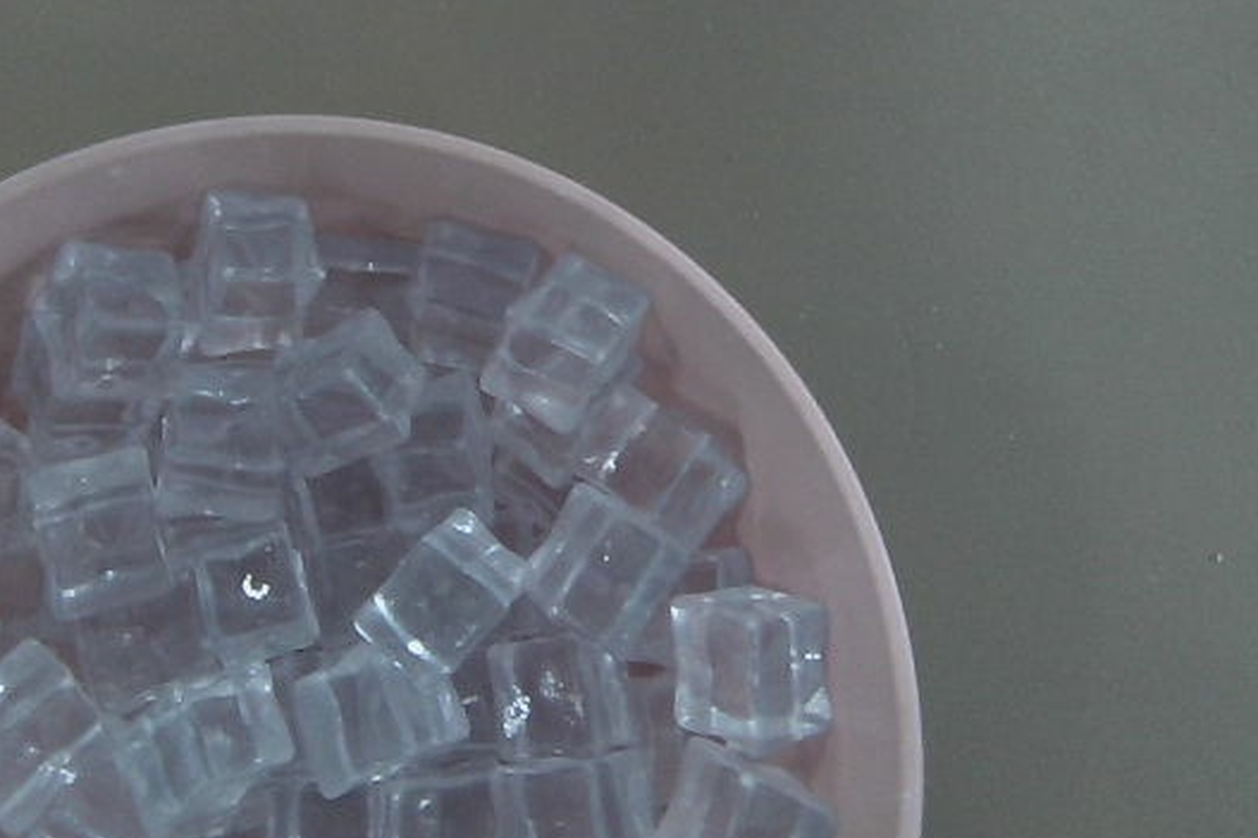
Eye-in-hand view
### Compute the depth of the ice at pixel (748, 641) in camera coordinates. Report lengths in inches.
Its depth is about 7.8 in.

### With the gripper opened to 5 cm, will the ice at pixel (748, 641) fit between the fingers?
yes

